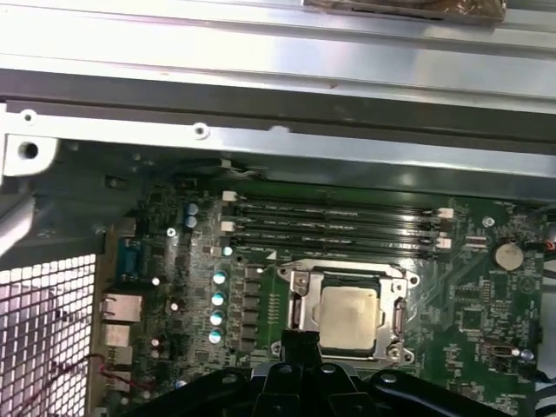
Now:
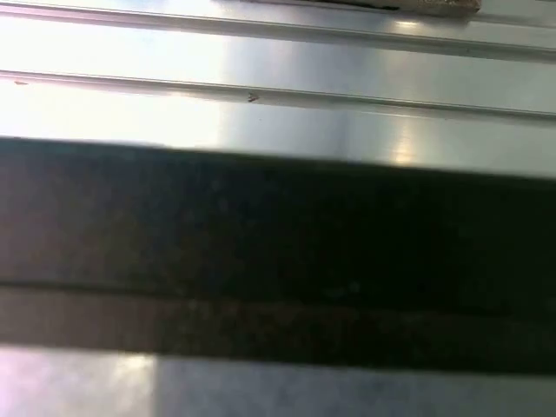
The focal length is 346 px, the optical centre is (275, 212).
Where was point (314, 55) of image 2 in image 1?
[377, 54]
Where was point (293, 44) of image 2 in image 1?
[360, 46]
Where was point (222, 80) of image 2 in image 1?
[311, 72]
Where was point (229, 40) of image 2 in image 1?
[315, 42]
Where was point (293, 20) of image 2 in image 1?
[360, 27]
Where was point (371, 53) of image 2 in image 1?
[418, 52]
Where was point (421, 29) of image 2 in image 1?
[457, 34]
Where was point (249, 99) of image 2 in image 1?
[331, 86]
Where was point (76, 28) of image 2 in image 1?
[204, 33]
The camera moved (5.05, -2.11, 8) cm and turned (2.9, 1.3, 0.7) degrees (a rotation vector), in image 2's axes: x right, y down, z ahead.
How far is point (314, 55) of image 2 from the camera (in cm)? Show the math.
Match in image 1: (377, 54)
Lens distortion: small
With the camera's turn undone = (377, 54) rotated by (-2.9, -1.3, -0.7) degrees = (365, 74)
Parallax in x = 365 - 314 = 51 px
Pixels from centre = 365 - 275 = 90 px
Depth = (focal length * move right - pixels from centre * move ahead) / parallax = (346 * 5.05 - 90 * 8) / 51 = (1747.3 - 720) / 51 = 1027.3 / 51 = 20.1 cm
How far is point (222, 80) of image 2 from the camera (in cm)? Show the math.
Match in image 1: (311, 72)
Lens distortion: small
With the camera's turn undone = (311, 72) rotated by (-2.9, -1.3, -0.7) degrees = (301, 92)
Parallax in x = 301 - 222 = 79 px
Pixels from centre = 301 - 275 = 26 px
Depth = (focal length * move right - pixels from centre * move ahead) / parallax = (346 * 5.05 - 26 * 8) / 79 = (1747.3 - 208) / 79 = 1539.3 / 79 = 19.5 cm
